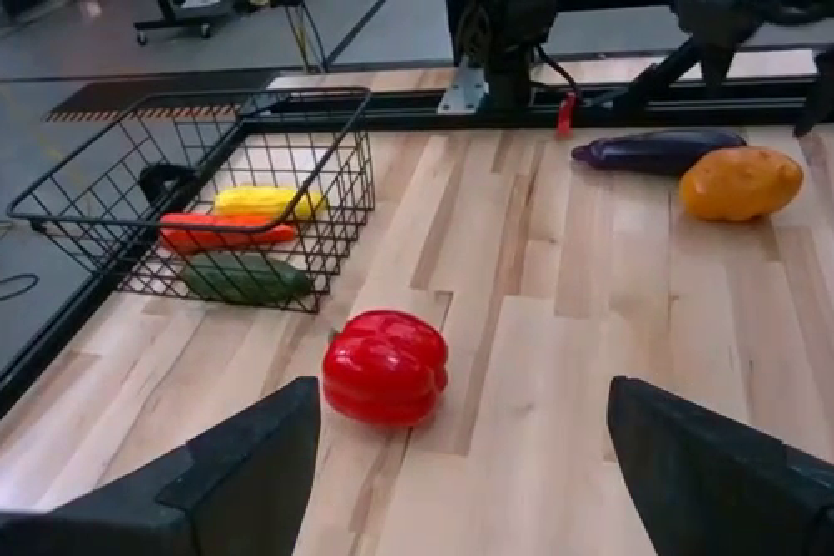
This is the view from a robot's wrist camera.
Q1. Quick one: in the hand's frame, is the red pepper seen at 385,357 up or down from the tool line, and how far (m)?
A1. Down: 0.098 m.

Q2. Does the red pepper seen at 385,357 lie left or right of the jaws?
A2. Left.

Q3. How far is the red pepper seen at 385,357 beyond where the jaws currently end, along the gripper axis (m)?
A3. 0.225 m.

